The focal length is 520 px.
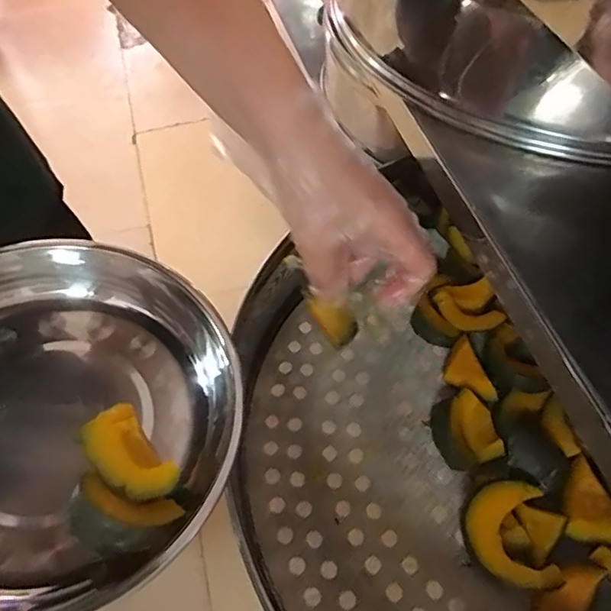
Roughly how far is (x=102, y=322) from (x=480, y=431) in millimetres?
303

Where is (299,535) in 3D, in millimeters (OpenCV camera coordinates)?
(-4, 177, 403)

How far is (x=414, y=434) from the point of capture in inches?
17.46

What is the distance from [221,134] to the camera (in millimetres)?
1454

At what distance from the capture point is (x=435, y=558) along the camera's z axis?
390 millimetres

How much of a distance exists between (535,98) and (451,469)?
0.948ft

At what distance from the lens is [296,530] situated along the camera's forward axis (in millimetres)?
405

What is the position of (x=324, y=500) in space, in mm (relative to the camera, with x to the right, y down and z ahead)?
(15, 155, 418)

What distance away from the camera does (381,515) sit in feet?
1.343

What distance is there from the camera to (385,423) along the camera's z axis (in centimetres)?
45.3

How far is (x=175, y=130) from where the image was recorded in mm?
1463

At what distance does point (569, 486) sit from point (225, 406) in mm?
266

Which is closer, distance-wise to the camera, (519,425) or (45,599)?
(45,599)

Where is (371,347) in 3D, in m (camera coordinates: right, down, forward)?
(0.062, 0.039, 0.495)

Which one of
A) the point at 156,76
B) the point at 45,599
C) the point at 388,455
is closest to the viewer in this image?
the point at 45,599

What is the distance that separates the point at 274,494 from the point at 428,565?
127mm

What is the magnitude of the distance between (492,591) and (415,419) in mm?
136

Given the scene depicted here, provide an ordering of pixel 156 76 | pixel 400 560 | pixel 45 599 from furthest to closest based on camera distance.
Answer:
pixel 156 76
pixel 400 560
pixel 45 599

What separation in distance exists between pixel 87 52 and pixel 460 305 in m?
1.791

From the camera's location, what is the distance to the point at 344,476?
1.399 feet

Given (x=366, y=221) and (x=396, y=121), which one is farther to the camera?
(x=396, y=121)

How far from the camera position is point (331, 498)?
1.374ft
